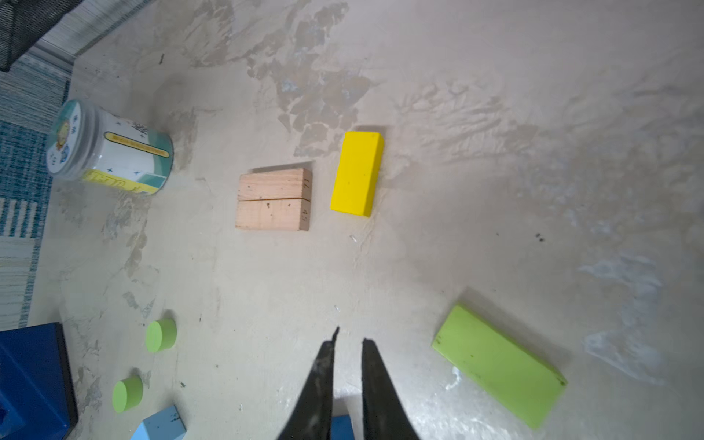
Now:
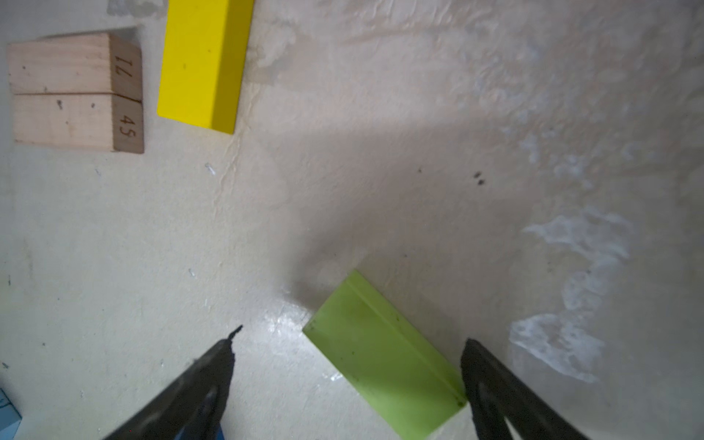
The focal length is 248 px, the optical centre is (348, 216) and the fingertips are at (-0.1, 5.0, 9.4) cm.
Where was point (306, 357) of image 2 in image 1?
[424, 370]
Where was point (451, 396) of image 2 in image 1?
[554, 378]
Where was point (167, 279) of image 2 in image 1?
[317, 313]
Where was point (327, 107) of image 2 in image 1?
[431, 200]
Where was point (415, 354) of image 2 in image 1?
[520, 352]
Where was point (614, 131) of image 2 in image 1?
[626, 205]
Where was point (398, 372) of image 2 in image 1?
[509, 367]
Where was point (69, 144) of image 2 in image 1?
[270, 227]
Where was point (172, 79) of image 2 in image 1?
[341, 189]
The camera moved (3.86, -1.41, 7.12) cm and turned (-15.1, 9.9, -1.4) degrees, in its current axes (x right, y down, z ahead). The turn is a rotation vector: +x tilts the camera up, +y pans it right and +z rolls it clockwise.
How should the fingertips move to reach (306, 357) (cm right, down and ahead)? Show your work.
In image 1: (424, 370)
Lens distortion: small
Corrected for the turn = (424, 370) rotated by (15.1, -9.9, 1.4) degrees = (371, 288)
Parallax in y = 288 - 357 = -69 px
Pixels from centre = 288 - 216 = 72 px
Depth = (focal length * move down - pixels from centre * move ahead) / parallax = (248 * (-1.41) - 72 * 7.12) / (-69) = (-349.68 - 512.64) / (-69) = -862.32 / (-69) = 12.5 cm
Right of the camera ~ -2.1 cm
Down from the camera ~ 6.6 cm
From the fingertips = (right, down, depth) - fingertips = (-2.1, 6.6, 12.5) - (-0.1, 5.0, 9.4) = (-2.0, 1.6, 3.1) cm
Would closing now pinch that exact spot? no
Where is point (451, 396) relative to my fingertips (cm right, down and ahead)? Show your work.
In image 1: (554, 378)
Lens distortion: small
Corrected for the turn = (554, 378) rotated by (15.1, -9.9, 1.4) degrees = (470, 289)
Parallax in y = 289 - 396 = -107 px
Pixels from centre = 289 - 216 = 73 px
Depth = (focal length * move down - pixels from centre * move ahead) / parallax = (248 * (-1.41) - 73 * 7.12) / (-107) = (-349.68 - 519.76) / (-107) = -869.44 / (-107) = 8.1 cm
Right of the camera ~ 3.4 cm
Down from the camera ~ 5.5 cm
From the fingertips = (right, down, depth) - fingertips = (3.4, 5.5, 8.1) - (-0.1, 5.0, 9.4) = (3.5, 0.5, -1.3) cm
Would closing now pinch that exact spot? maybe
